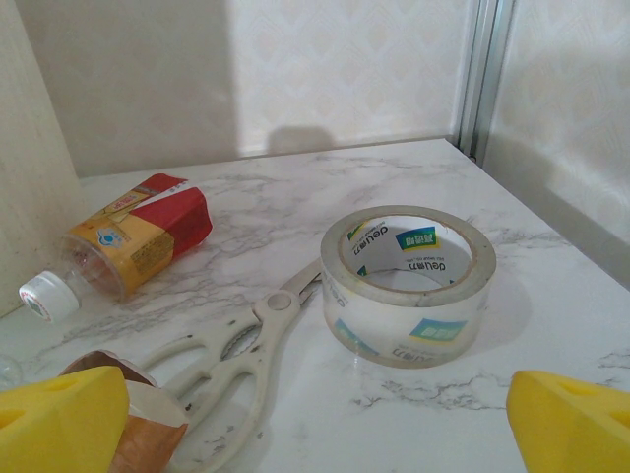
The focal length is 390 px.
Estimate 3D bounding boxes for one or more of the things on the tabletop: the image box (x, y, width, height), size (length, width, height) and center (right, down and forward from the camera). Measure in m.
clear tape roll: [321, 206, 175, 162], [0.097, 0.092, 0.048], [0.055, 0.028, 0.243] m

